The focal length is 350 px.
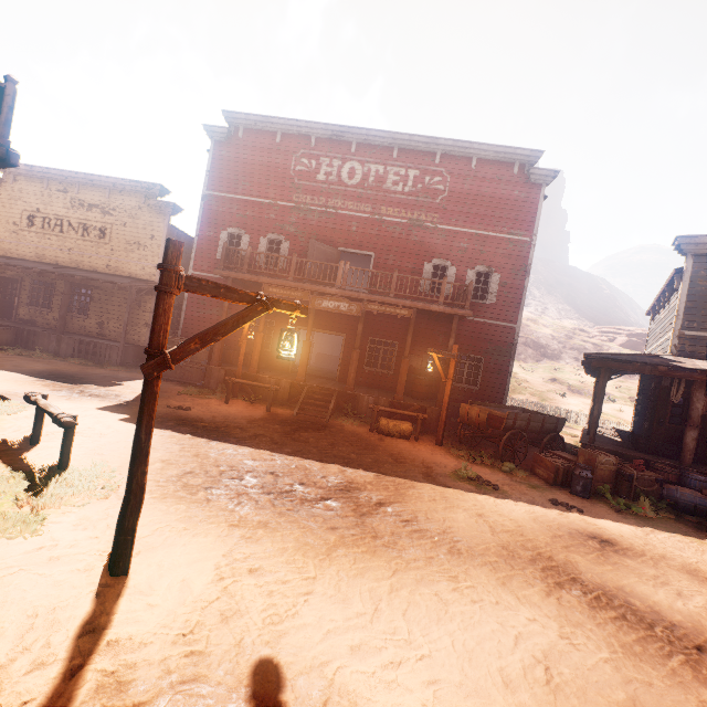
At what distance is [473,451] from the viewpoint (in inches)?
427

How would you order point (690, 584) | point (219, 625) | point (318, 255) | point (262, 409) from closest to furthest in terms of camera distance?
point (219, 625) → point (690, 584) → point (262, 409) → point (318, 255)

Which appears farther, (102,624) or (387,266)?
(387,266)

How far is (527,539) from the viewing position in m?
5.95

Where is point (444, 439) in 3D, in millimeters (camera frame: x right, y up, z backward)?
(3323, -3122, -12891)

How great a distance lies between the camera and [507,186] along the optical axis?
1633 cm

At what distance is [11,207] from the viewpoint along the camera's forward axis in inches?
714

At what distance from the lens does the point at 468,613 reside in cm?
386

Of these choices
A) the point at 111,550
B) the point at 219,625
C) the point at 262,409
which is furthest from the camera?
the point at 262,409

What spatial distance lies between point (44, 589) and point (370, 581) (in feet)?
10.4

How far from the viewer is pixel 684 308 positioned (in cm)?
1155

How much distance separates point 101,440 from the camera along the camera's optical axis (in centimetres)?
701

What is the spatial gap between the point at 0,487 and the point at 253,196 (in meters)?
15.8

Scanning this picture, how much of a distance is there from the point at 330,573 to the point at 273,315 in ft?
46.6

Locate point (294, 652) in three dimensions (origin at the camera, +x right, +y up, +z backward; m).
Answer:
(-0.51, -2.55, -3.02)

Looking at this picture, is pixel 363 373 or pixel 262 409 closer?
pixel 262 409

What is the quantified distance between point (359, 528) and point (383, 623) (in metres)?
1.80

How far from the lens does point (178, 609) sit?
326cm

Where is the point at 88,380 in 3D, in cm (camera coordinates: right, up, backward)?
(-914, -94, -1222)

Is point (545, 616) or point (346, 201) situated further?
point (346, 201)

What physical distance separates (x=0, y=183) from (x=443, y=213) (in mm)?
22539

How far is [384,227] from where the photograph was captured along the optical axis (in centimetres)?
1675

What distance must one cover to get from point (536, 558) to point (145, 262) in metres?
19.5
